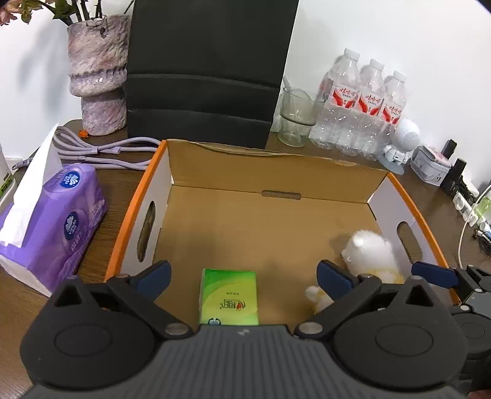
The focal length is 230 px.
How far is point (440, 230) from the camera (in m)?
0.340
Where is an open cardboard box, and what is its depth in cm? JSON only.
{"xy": [270, 172], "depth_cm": 29.4}
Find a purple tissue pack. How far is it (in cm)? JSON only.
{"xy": [58, 220], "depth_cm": 15.3}
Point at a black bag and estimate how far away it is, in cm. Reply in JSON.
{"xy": [209, 70], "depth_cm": 30.2}
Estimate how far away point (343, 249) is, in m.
0.248
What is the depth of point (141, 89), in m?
0.308
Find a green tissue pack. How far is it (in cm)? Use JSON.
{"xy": [228, 296], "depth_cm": 18.4}
